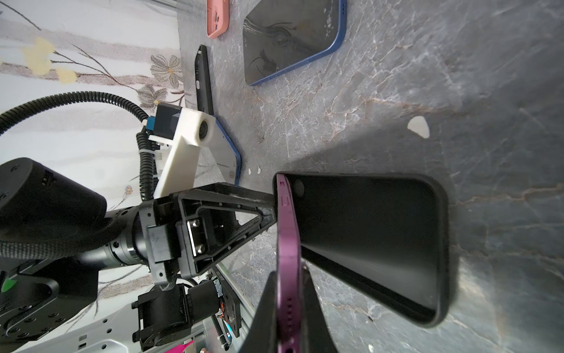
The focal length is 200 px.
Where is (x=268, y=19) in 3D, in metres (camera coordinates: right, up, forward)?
(-0.021, 0.137, 0.196)

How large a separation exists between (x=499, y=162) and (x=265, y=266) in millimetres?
255

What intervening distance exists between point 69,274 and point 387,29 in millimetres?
323

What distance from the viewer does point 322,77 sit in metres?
0.158

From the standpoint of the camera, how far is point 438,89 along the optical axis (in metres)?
0.098

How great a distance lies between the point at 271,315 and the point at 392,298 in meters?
0.087

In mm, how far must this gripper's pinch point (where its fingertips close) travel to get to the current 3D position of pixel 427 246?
72

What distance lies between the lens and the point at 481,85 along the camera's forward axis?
0.279ft

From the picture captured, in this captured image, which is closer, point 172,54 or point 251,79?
point 251,79

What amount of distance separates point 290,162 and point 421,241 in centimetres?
12.6

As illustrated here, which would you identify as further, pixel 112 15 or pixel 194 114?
pixel 112 15

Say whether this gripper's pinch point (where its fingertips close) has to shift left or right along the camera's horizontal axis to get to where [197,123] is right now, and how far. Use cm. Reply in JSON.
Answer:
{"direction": "left", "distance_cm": 8.4}

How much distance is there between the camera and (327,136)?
0.521ft

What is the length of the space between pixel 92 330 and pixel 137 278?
346mm

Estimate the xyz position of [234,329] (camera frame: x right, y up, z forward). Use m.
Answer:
(-0.101, -0.276, 0.367)

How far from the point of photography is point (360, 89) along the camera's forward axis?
13.2cm

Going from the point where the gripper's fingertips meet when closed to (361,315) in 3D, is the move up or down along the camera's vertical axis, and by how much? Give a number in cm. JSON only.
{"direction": "down", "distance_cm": 5.0}

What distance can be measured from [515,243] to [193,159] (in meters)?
0.229

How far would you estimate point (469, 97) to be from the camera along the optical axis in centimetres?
8.9

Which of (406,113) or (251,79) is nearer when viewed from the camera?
(406,113)

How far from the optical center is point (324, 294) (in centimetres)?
17.8

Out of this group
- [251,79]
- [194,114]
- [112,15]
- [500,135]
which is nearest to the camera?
[500,135]

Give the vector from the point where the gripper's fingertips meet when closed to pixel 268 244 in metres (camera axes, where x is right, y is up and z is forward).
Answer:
(-0.026, -0.040, 0.162)

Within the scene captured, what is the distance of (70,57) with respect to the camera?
0.533 m

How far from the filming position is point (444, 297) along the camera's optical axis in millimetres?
99

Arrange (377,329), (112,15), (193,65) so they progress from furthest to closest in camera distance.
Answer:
(112,15) > (193,65) > (377,329)

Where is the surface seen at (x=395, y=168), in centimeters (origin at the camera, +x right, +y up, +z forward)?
(6.2, 0.1, 11.8)
